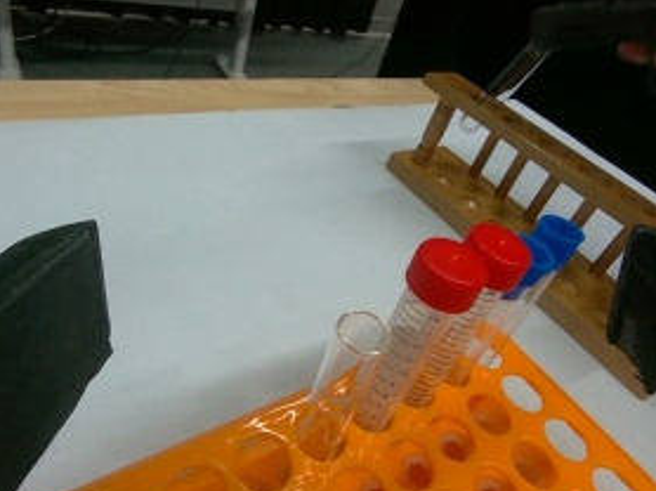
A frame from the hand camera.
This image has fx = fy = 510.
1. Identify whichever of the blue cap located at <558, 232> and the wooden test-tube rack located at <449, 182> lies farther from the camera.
The wooden test-tube rack
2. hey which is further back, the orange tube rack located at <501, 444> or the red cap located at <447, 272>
The orange tube rack
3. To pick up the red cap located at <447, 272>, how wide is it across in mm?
20 mm
